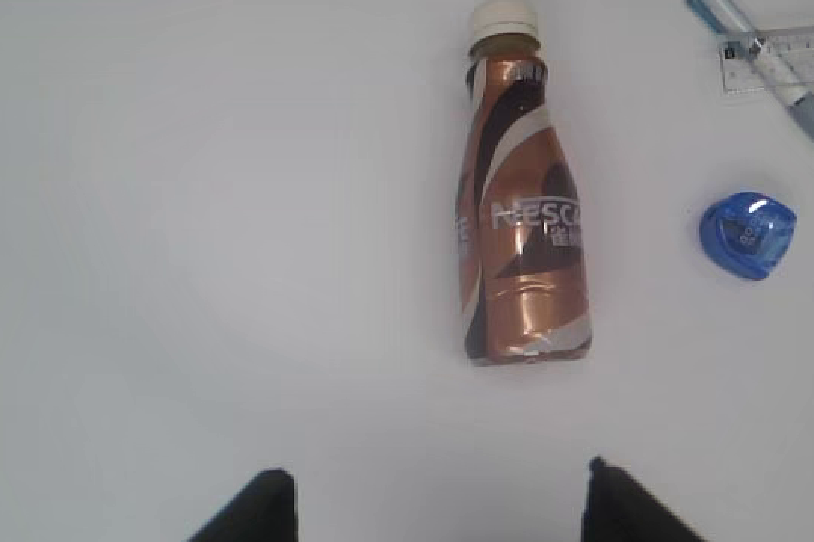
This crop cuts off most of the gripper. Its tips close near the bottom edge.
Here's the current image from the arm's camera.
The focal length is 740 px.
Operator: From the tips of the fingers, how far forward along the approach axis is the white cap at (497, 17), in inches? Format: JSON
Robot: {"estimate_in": 10.3}
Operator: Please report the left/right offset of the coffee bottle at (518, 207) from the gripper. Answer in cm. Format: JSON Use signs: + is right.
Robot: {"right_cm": 3.5}
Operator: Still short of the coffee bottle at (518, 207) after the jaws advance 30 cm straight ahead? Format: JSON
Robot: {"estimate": false}
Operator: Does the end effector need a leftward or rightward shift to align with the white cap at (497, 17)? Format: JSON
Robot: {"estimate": "right"}
